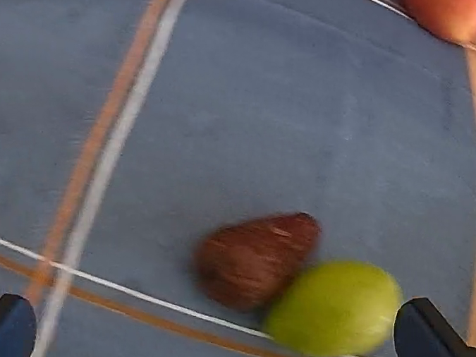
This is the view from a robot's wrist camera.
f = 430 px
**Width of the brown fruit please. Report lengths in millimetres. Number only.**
32

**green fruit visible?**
Yes

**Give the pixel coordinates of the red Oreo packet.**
Can't see any red Oreo packet

